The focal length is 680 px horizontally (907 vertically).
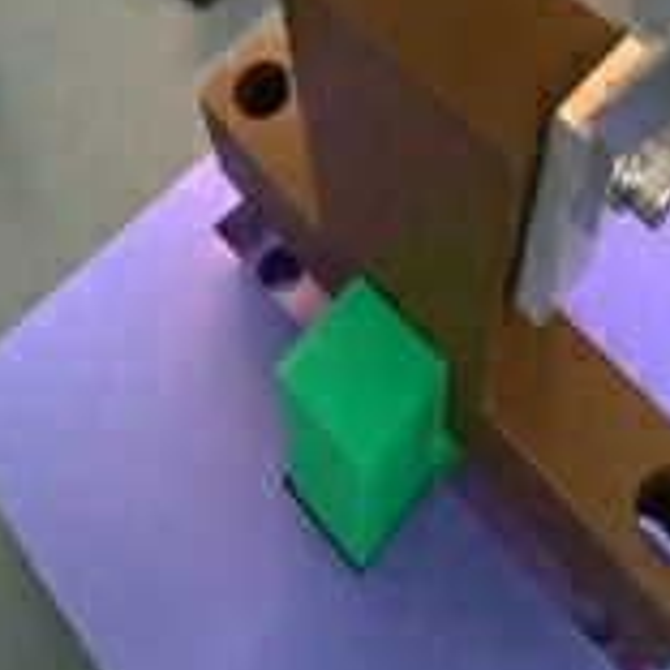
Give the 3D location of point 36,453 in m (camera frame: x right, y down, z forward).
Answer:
(-0.093, 0.028, 0.219)

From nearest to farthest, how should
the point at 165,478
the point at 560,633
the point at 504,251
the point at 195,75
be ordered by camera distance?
the point at 504,251, the point at 560,633, the point at 165,478, the point at 195,75

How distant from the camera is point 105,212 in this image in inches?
12.96

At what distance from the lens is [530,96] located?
0.12 metres

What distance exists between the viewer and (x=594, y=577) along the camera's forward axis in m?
0.17

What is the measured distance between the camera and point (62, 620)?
25.1 cm

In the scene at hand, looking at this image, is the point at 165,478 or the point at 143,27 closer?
the point at 165,478

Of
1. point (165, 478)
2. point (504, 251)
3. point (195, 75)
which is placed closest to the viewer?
point (504, 251)

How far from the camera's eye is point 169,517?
210mm

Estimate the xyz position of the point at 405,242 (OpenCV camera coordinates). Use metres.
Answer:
(0.017, -0.017, 0.159)

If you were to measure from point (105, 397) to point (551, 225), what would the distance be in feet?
0.52

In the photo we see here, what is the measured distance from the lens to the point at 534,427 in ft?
0.57

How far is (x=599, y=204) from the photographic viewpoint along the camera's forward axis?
113mm

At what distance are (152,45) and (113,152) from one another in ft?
0.21

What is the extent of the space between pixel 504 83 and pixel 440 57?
13 mm

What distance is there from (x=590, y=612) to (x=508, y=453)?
2.75 inches

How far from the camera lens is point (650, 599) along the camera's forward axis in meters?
0.16

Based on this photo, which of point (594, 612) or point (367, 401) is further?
point (594, 612)

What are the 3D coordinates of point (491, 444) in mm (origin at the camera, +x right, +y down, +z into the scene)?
(43, 23, 184)

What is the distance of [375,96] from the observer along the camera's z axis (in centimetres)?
13.6

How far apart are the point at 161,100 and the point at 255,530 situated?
0.22 meters

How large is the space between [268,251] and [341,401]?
0.12 meters

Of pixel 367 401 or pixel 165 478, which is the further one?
pixel 165 478
